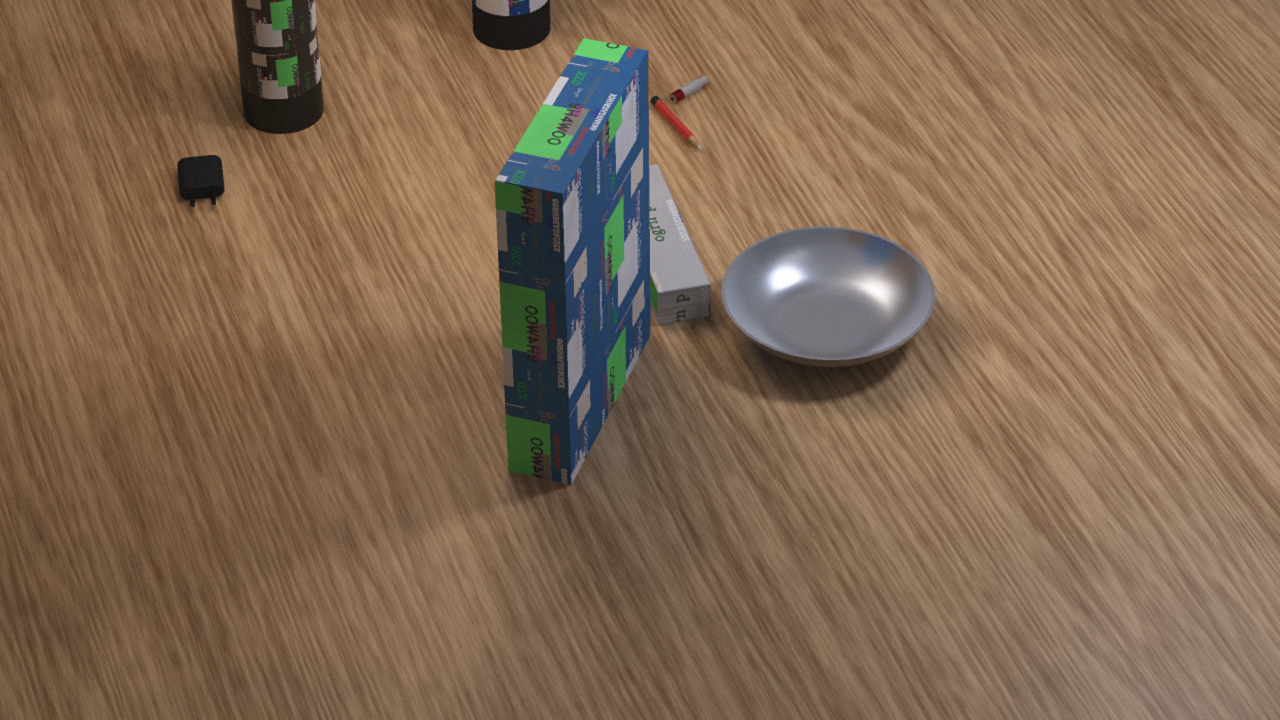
Input: Find the distance between the charger at pixel column 200, row 178 and the camera.
(A) 8.47m
(B) 14.53m
(C) 2.88m
(D) 4.94m
Output: (C) 2.88m
Input: Which is the more faraway one, the spot at column 261, row 120 or the spot at column 588, row 247?
(A) the spot at column 588, row 247
(B) the spot at column 261, row 120
Output: (B) the spot at column 261, row 120
Input: Range to the spot at column 653, row 573?
(A) 1.14m
(B) 2.51m
Output: (B) 2.51m
